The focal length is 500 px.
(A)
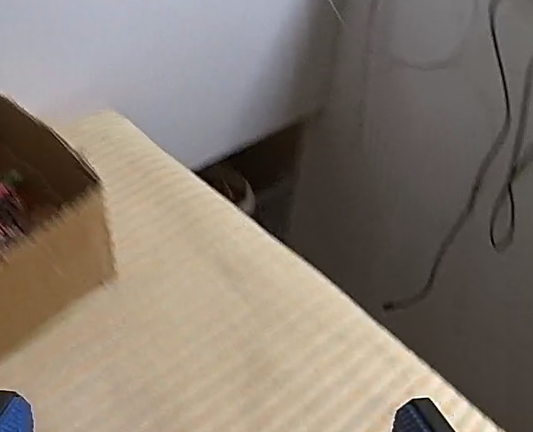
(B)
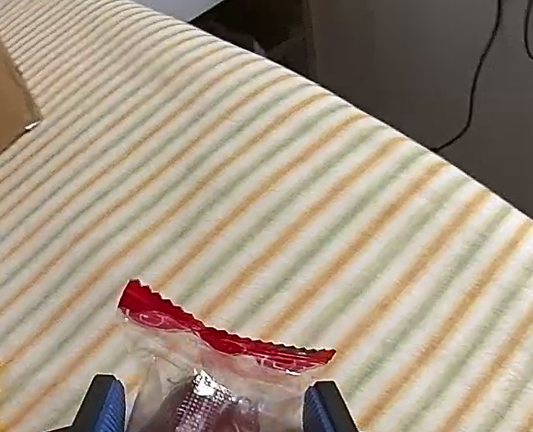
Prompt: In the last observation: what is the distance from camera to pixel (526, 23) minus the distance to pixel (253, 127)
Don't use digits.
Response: eight inches

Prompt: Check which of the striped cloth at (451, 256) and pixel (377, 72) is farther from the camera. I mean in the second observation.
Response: pixel (377, 72)

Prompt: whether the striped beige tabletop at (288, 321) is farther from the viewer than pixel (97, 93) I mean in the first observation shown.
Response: no

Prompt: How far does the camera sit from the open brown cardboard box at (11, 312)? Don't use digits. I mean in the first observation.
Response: eight inches

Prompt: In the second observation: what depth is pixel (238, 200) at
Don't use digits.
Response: seven inches

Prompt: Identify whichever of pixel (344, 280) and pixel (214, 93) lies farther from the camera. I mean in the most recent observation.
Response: pixel (214, 93)

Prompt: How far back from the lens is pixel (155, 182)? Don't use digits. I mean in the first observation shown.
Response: twelve inches

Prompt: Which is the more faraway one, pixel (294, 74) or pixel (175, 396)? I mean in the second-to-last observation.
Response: pixel (294, 74)

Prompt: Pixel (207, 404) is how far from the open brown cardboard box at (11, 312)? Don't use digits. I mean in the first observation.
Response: four inches

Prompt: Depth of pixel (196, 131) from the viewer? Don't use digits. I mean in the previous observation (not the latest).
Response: twenty inches

